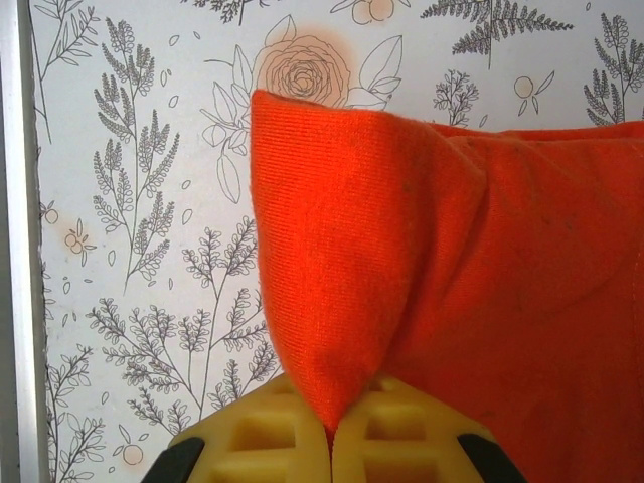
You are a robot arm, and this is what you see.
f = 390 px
Q1. Along the viewing direction, how far away is the spot at pixel (473, 94)? Tell me briefly.
A1. About 0.160 metres from the camera.

Q2. How far away from the viewer does the spot at pixel (243, 131) sit? Tell me briefly.
A2. It's about 0.162 metres away.

Q3. I want to know how far the spot at pixel (75, 156) is from the spot at pixel (544, 406). Tell me briefly.
A3. That's roughly 0.215 metres.

Q4. How far away does the spot at pixel (98, 293) sit from the point where this was shot? Tell me briefly.
A4. Maybe 0.166 metres.

Q5. dist the spot at pixel (180, 274) to the spot at pixel (98, 293)? Tell me briefly.
A5. Around 0.037 metres, point to point.

